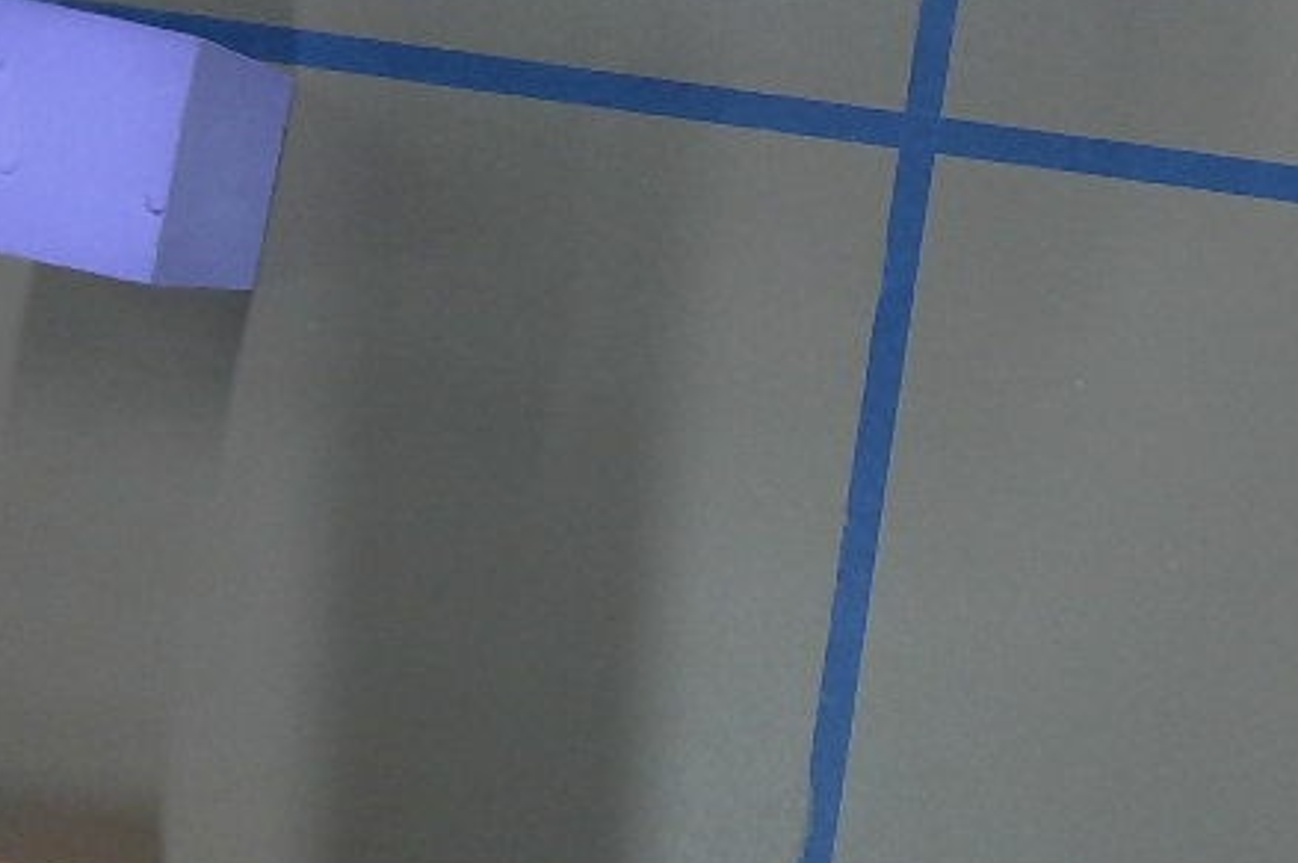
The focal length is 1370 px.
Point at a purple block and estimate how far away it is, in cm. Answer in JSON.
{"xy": [93, 143], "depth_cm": 32.3}
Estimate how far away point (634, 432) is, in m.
0.381
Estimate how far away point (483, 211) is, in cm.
38.2
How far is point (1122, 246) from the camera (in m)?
0.379
